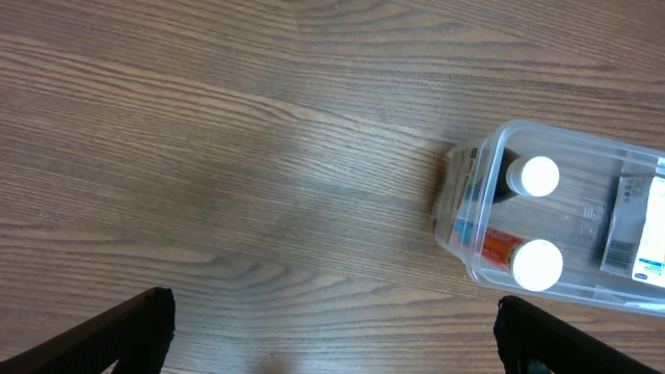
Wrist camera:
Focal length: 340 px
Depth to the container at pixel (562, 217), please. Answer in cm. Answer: About 37.3 centimetres from the camera.
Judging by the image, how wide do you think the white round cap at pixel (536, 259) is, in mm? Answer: Around 35 millimetres across.
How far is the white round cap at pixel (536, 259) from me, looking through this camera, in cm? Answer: The depth is 21.8 centimetres.
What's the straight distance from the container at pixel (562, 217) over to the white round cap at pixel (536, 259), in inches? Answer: The distance is about 7.8 inches.
